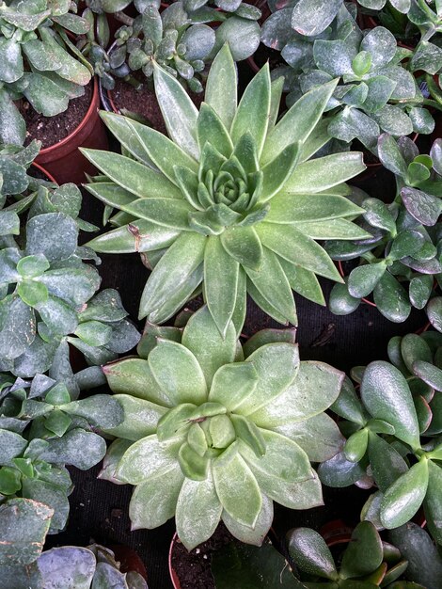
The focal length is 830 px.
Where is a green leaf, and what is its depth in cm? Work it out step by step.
Pixel: (133, 175)
Opposite edges: (81, 151), (181, 198)
Size in the image = sqrt((181 - 81)^2 + (198 - 151)^2) = 110 px
Physical size ≈ 6.3 cm
Distance = focal length * physical size / size in the image = 830 * 6.3 / 110 = 47.5 cm
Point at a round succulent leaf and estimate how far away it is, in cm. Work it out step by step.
Pixel: (294, 393)
Opposite edges: (240, 412), (343, 374)
Size in the image = sqrt((343 - 240)^2 + (412 - 374)^2) = 110 px
Physical size ≈ 6.2 cm
Distance = focal length * physical size / size in the image = 830 * 6.2 / 110 = 46.8 cm
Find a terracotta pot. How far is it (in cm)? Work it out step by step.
Pixel: (69, 147)
Opposite edges: (55, 179), (97, 83)
Size in the image = sqrt((97 - 55)^2 + (179 - 83)^2) = 105 px
Physical size ≈ 7.0 cm
Distance = focal length * physical size / size in the image = 830 * 7.0 / 105 = 55.3 cm
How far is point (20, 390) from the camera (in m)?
0.45
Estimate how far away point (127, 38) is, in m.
0.53
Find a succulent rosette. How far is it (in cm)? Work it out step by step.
Pixel: (227, 198)
Opposite edges: (86, 155), (368, 234)
Size in the image = sqrt((368 - 86)^2 + (234 - 155)^2) = 293 px
Physical size ≈ 16.4 cm
Distance = focal length * physical size / size in the image = 830 * 16.4 / 293 = 46.5 cm
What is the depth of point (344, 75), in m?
0.48
